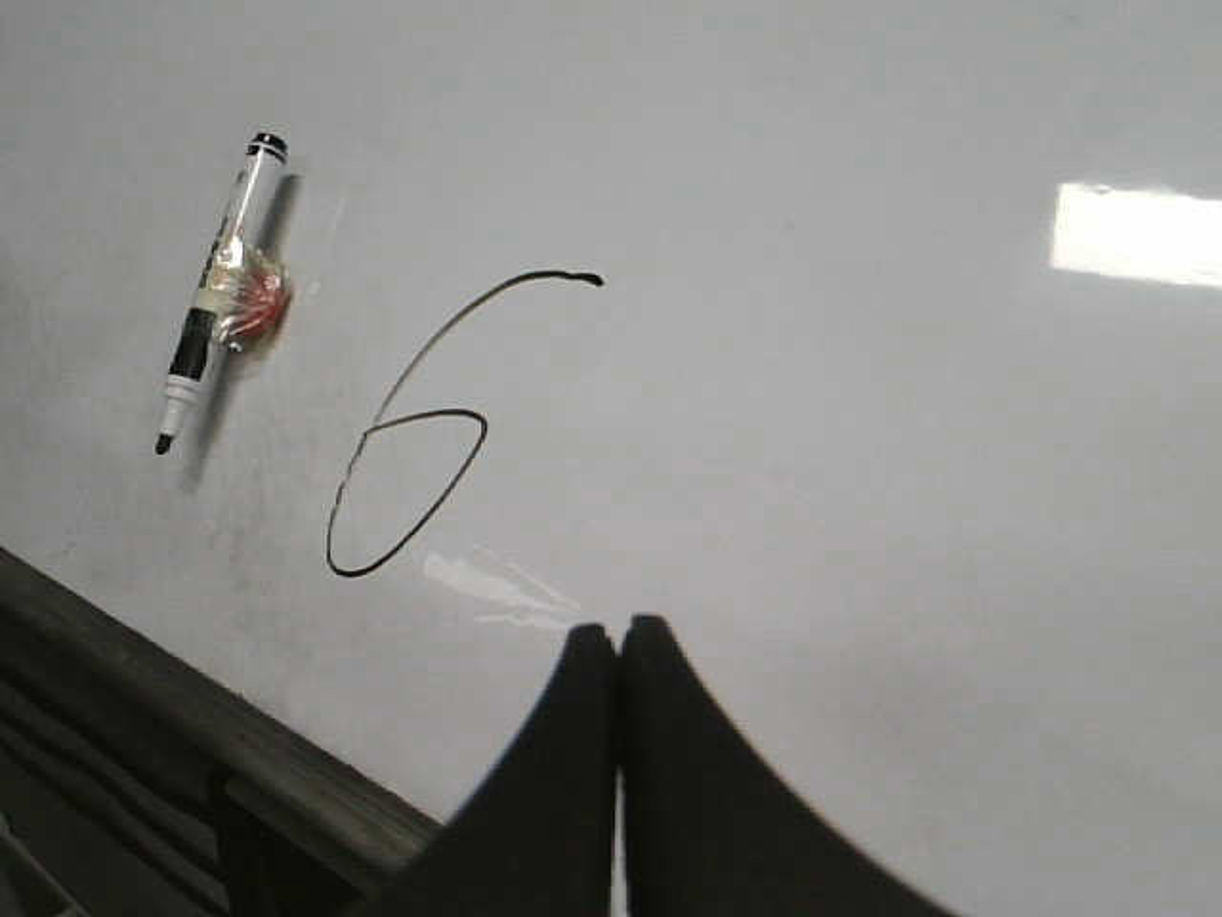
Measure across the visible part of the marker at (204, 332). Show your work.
Actual span: about 14.0 cm
Edge pixels: (161, 453), (275, 136)
Apparent span = sqrt((275 - 161)^2 + (453 - 136)^2) = 337 px
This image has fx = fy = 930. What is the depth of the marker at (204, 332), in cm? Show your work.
Distance from the camera = focal length * actual span / apparent span = 930 * 14.0 / 337 = 38.6 cm
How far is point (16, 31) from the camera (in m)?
0.60
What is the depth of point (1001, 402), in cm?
24.1
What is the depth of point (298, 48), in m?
0.45
